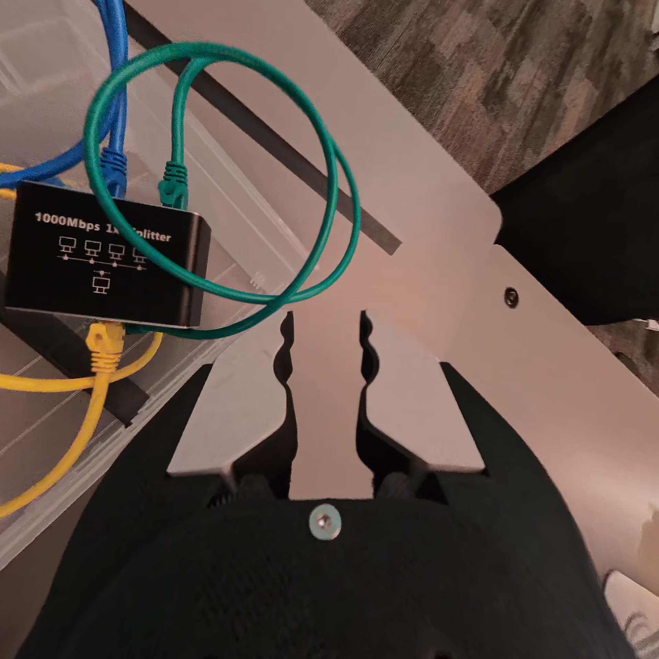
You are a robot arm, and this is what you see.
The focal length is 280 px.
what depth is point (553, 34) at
1.79 metres.
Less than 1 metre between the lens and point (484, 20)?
No.
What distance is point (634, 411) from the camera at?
0.54 metres.
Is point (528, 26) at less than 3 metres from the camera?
Yes.
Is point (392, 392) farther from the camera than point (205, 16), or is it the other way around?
Point (205, 16).
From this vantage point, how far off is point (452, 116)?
1.39 metres.
